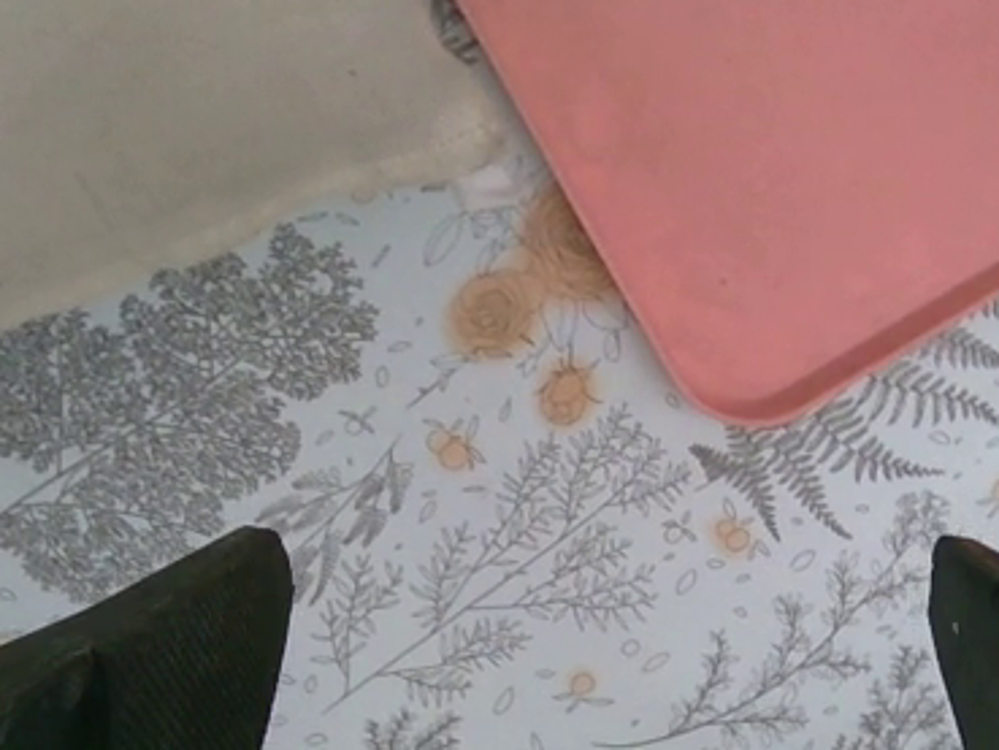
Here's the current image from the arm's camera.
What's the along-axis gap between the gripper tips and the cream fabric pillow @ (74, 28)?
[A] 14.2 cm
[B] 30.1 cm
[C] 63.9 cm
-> A
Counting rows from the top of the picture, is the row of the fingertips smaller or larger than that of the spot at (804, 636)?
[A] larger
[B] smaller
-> B
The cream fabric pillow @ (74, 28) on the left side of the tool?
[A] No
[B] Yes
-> B
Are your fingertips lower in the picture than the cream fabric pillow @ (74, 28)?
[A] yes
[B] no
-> A
